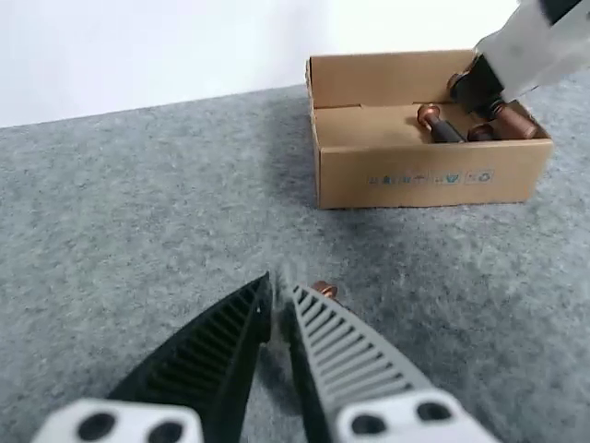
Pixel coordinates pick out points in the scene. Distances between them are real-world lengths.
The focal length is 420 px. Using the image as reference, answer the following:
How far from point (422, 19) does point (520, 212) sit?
0.25m

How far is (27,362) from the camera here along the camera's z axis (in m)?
0.22

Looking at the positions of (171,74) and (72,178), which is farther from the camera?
(171,74)

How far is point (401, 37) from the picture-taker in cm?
43.8

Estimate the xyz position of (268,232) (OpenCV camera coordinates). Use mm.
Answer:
(-18, 8, 282)

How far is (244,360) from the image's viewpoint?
4.06 inches

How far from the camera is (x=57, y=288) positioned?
0.25 metres

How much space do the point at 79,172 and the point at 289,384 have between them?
252 mm

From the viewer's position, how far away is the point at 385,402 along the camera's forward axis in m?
0.08

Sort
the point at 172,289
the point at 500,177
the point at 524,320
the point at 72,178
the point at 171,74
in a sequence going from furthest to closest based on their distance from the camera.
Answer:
1. the point at 171,74
2. the point at 72,178
3. the point at 500,177
4. the point at 172,289
5. the point at 524,320

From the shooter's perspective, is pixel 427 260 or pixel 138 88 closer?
pixel 427 260

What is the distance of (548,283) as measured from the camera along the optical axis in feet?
0.79

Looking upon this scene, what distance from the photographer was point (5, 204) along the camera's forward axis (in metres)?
0.31

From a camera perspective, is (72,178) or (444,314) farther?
(72,178)

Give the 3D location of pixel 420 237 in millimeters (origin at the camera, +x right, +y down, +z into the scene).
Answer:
(83, 11, 273)

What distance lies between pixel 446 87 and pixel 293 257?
0.24 m

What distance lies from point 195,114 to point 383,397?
36.8cm

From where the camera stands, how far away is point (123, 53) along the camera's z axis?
38.1 centimetres

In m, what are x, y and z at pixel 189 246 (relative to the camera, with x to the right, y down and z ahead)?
(-0.070, 0.017, 0.274)

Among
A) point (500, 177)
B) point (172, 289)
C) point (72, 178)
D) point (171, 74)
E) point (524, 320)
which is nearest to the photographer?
point (524, 320)

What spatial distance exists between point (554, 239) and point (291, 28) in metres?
0.30

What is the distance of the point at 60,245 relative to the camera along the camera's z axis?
0.28 m

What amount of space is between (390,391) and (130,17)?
1.272 feet
